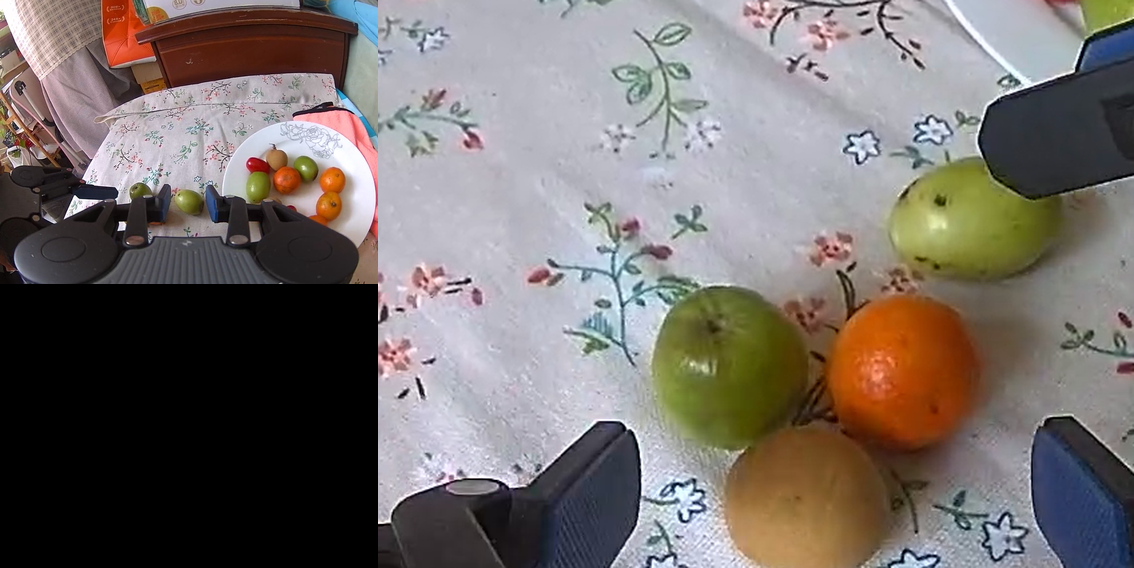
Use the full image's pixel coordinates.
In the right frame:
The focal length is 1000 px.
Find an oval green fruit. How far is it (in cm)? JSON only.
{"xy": [973, 224], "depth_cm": 20.1}
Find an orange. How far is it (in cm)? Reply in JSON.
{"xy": [904, 372], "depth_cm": 18.0}
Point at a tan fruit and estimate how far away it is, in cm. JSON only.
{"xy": [806, 501], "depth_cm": 16.5}
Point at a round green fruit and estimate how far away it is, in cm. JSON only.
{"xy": [729, 368], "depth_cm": 17.4}
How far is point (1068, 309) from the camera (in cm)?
21.4
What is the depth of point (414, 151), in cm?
23.8
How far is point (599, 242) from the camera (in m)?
0.224
